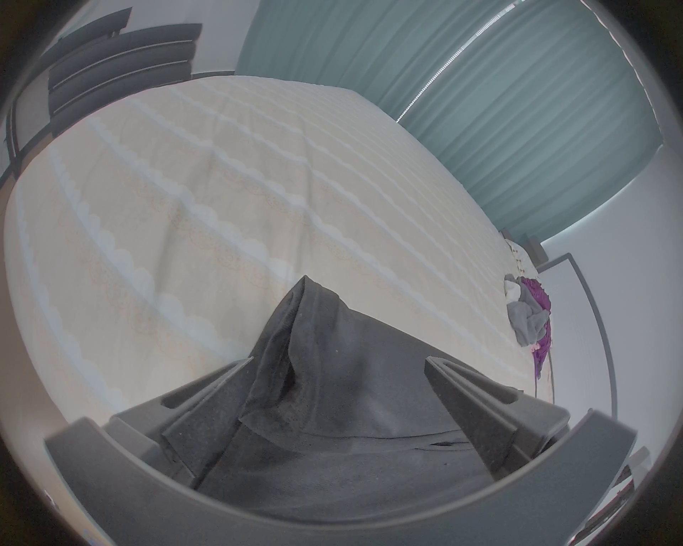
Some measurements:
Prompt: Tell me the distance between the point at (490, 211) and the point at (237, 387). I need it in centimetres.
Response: 191.7 centimetres

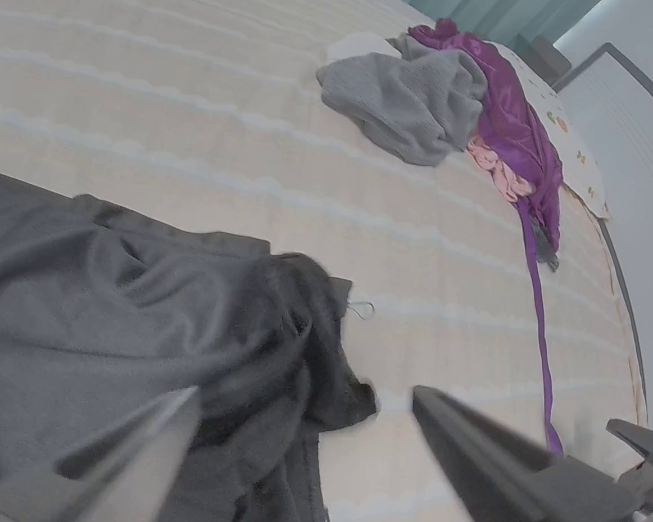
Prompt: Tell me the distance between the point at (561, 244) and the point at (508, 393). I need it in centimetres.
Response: 38.1 centimetres

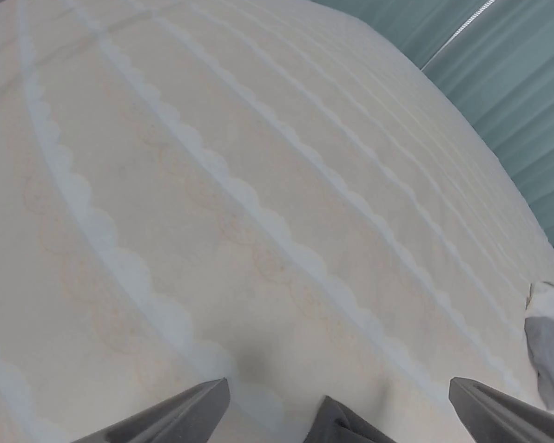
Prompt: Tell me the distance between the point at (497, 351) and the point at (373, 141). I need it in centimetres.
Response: 27.8 centimetres

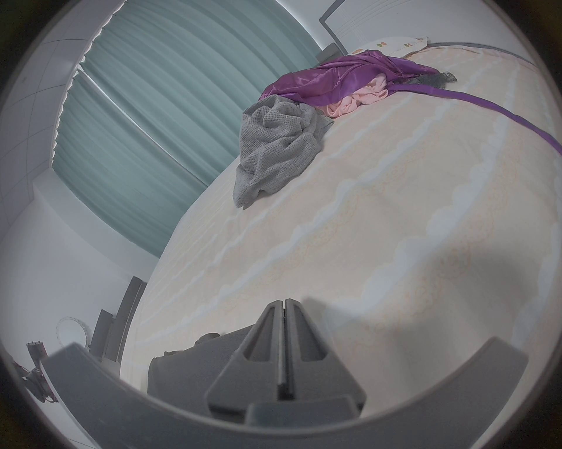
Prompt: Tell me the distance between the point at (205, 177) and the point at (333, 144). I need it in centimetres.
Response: 154.2 centimetres

